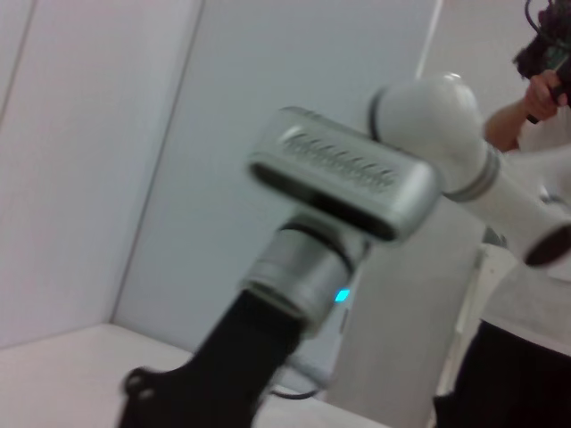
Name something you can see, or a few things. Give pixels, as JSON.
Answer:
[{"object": "person", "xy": [535, 99]}]

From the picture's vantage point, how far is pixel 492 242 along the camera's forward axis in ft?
6.922

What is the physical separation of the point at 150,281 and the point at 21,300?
27.7 centimetres

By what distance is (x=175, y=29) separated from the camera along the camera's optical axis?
0.918 m

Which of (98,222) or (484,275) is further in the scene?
(484,275)

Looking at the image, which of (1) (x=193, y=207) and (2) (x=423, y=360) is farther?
(2) (x=423, y=360)

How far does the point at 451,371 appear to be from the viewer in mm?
1969

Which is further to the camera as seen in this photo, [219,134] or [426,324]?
[426,324]

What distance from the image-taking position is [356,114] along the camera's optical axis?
0.928 metres

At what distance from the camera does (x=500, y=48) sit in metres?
1.847

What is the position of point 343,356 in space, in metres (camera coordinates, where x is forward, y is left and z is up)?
(1.982, -0.229, -0.509)

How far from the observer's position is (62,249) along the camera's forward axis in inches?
30.47

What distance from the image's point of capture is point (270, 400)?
82.5cm

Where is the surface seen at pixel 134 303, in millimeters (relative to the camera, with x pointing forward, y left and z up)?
(973, 259, -155)

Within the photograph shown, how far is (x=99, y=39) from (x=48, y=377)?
0.439 meters

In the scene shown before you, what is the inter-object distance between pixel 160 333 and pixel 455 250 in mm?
1320

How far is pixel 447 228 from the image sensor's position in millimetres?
1970

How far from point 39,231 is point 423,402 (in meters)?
1.646
